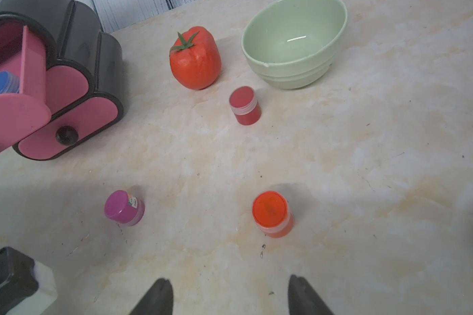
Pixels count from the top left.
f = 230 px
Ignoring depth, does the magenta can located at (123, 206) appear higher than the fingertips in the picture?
Yes

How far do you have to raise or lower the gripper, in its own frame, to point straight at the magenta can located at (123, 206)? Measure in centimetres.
Down 7.6 cm

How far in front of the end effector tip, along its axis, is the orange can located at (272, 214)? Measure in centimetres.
8.6 cm

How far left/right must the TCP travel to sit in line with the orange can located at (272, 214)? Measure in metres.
Right 0.033 m

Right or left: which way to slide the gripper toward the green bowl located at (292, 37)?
Right

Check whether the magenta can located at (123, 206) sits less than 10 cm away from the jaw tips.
No

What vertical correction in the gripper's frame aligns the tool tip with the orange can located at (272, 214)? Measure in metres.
Down 0.041 m

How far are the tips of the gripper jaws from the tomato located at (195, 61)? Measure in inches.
10.4 in

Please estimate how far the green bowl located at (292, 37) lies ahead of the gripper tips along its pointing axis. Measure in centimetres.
26.5 cm

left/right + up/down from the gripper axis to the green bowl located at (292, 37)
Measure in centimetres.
Right 7.8 cm and up 8.0 cm

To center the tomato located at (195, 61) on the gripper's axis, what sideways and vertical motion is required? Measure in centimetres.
Left 4.9 cm and up 5.4 cm

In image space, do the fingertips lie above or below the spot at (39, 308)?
Above

